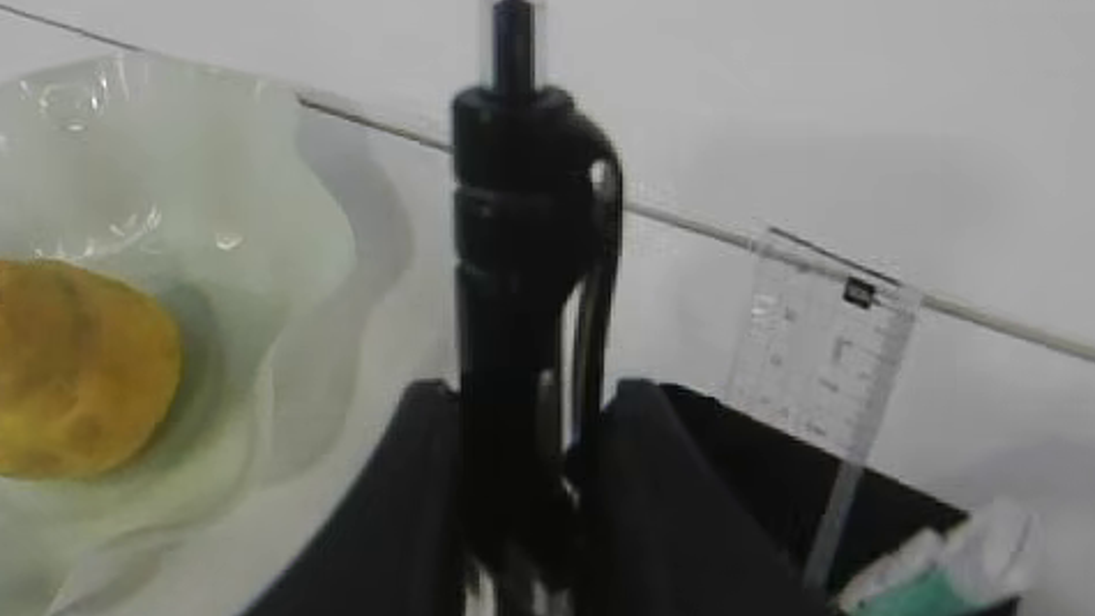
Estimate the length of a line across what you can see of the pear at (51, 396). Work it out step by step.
True size ~ 6.6 cm
Edges: (41, 479), (68, 264)
Size in the image = sqrt((68 - 41)**2 + (479 - 264)**2) = 217 px
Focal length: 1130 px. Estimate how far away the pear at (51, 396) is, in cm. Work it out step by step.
Distance from the camera = focal length * true size / size in the image = 1130 * 6.6 / 217 = 34.4 cm
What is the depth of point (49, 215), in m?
0.436
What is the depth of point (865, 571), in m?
0.214
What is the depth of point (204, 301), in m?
0.411
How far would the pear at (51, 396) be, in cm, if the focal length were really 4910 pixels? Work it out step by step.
Distance from the camera = focal length * true size / size in the image = 4910 * 6.6 / 217 = 149.3 cm
